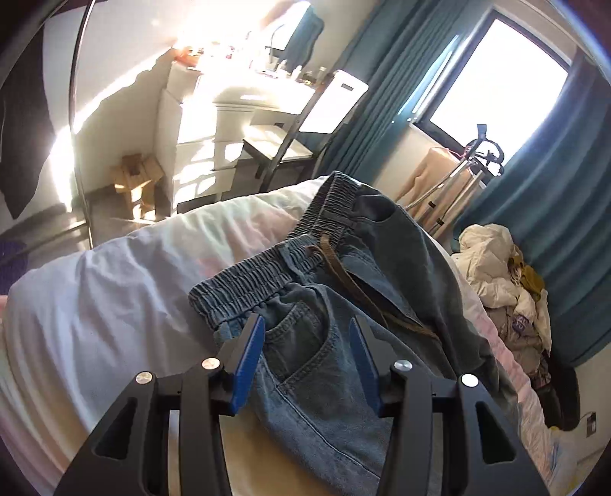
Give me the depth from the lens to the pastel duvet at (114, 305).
17.1 centimetres or so.
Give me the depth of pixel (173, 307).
20.0 centimetres or so.
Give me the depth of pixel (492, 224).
100.7 centimetres or so.
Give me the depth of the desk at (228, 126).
83.2 centimetres or so.
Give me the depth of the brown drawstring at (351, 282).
29.0 centimetres or so.
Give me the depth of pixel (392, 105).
117.5 centimetres or so.
